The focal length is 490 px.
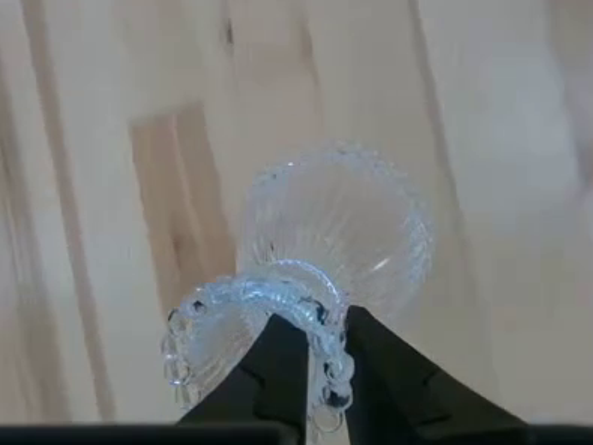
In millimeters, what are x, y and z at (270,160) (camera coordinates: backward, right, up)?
(-205, -11, 26)

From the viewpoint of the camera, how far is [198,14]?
21.3 centimetres

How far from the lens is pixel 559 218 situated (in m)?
0.182

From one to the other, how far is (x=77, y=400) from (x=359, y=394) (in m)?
0.193

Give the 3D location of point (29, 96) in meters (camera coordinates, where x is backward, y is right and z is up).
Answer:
(-0.231, -0.128, 0.060)

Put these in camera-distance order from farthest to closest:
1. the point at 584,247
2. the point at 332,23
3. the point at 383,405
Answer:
the point at 332,23, the point at 584,247, the point at 383,405

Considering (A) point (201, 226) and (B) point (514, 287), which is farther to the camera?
(A) point (201, 226)

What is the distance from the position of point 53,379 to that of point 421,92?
0.687ft

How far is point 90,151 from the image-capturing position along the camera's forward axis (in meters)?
0.223

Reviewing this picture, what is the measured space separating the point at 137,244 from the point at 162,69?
78 millimetres

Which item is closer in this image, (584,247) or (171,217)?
(584,247)

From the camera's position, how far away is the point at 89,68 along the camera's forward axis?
0.224m

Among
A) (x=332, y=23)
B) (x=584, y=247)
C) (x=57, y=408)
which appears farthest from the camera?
(x=57, y=408)

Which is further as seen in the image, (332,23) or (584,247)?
(332,23)

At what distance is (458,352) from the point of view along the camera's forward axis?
0.617 feet

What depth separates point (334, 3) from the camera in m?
0.201

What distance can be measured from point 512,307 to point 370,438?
0.429ft

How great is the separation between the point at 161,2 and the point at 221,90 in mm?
50

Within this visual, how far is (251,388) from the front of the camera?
6.6cm

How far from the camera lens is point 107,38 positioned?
0.729ft

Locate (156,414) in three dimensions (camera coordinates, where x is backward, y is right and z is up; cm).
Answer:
(-21.4, -6.3, -8.6)

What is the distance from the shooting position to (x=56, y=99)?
22.8cm
